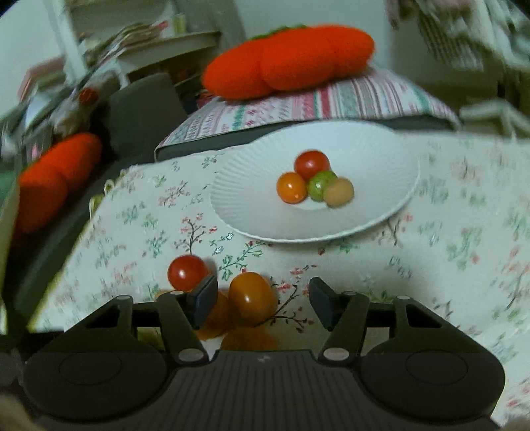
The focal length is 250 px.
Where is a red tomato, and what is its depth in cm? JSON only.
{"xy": [187, 273], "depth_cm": 18.6}
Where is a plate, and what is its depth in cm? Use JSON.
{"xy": [380, 159], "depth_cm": 23.2}
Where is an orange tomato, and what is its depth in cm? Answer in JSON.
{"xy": [251, 294], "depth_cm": 15.9}
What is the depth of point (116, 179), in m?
0.42
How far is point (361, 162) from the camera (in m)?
0.25
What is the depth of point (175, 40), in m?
1.01
